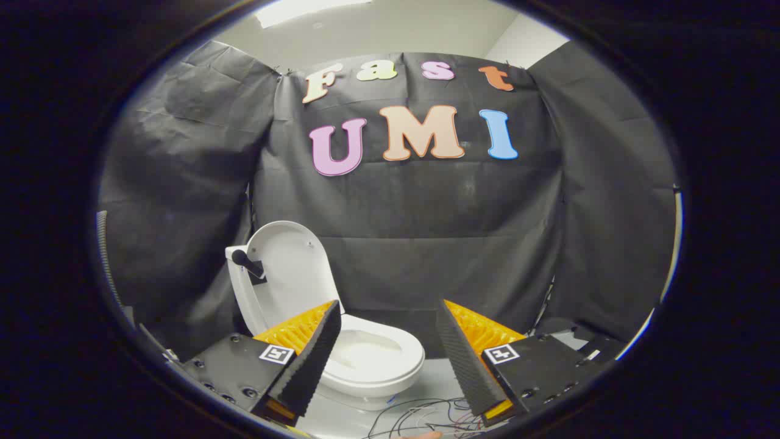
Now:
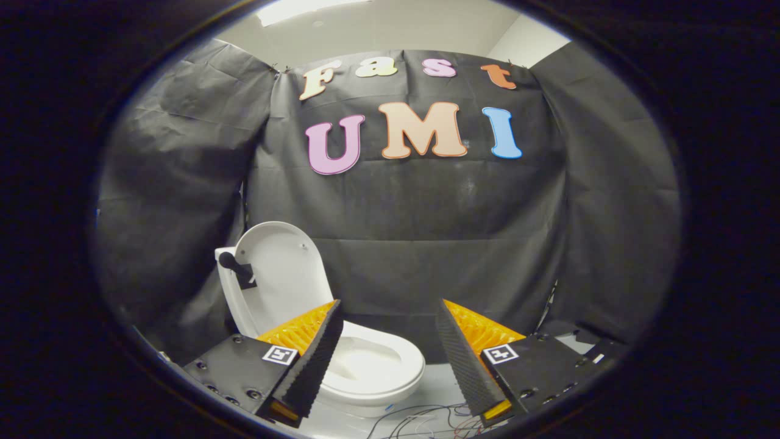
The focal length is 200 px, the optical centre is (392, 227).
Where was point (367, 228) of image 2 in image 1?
[369, 227]
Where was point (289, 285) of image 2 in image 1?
[296, 280]
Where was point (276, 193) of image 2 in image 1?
[282, 194]
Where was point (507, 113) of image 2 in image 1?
[504, 115]
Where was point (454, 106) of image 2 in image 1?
[452, 109]
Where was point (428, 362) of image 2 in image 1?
[428, 356]
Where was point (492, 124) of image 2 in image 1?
[489, 126]
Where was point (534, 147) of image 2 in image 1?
[530, 148]
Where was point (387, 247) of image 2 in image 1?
[389, 245]
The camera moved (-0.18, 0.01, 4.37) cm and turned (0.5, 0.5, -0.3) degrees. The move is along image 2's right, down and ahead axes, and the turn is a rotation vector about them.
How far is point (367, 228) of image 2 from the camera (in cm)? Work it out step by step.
Same point in image 1: (369, 227)
Lens distortion: small
With the camera's turn undone = (369, 227) rotated by (-0.5, -0.5, 0.3) degrees = (367, 229)
Parallax in y = 229 - 228 = 1 px, too small to triangulate
Depth ≈ 82.8 cm
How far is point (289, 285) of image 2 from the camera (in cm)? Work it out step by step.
Same point in image 1: (296, 280)
Lens distortion: too large to triangulate
Depth ≈ 55.2 cm
